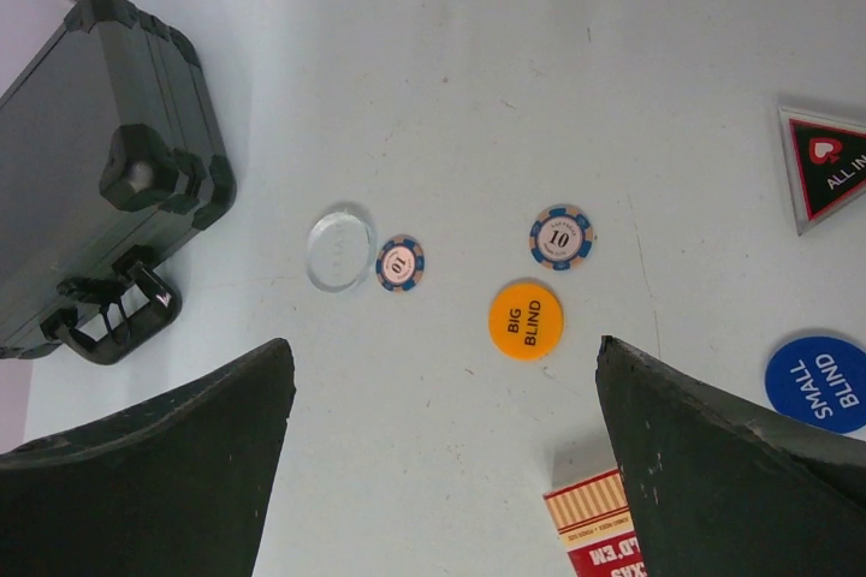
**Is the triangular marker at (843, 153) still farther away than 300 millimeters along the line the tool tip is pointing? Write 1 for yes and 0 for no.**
0

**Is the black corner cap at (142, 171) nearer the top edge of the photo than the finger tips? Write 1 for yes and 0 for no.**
1

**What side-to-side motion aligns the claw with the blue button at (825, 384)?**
right: 190 millimeters

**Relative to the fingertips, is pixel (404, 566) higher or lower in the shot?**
lower

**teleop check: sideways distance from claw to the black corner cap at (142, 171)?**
left: 230 millimeters

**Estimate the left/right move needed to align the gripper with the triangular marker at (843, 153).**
right: 202 millimeters

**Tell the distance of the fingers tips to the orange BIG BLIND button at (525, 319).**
~189 millimeters

